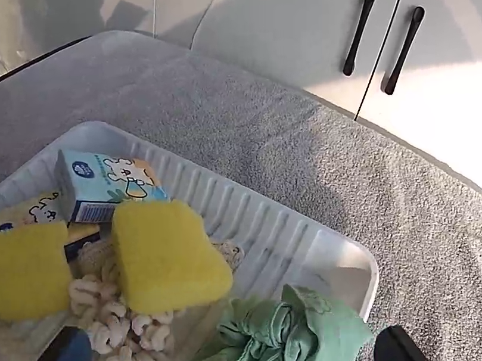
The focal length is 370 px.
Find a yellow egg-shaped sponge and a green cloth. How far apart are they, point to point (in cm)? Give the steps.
Yellow egg-shaped sponge: pixel (168, 261), depth ≈ 18.9 cm
Green cloth: pixel (281, 358), depth ≈ 17.6 cm
Offset across the image ≈ 7.6 cm
Depth offset = 18.9 − 17.6 = 1.3 cm
Straight-line distance = √(offset across the image² + depth offset²) = √(7.6² + 1.3²) = 7.7 cm
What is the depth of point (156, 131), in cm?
34.7
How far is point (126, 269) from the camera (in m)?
0.182
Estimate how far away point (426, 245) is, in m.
0.294
